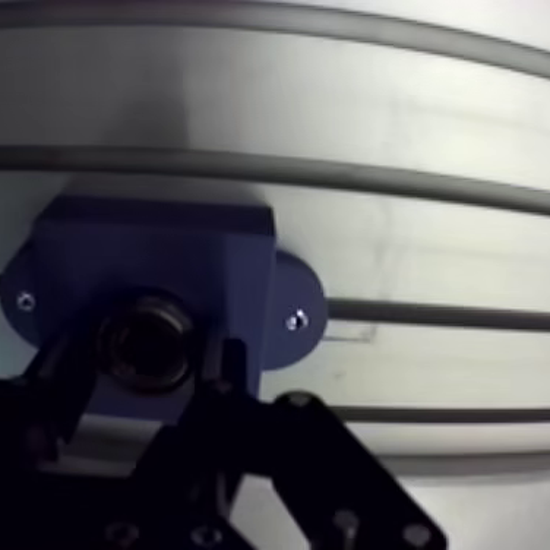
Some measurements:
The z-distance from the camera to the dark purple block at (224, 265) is 17 cm.
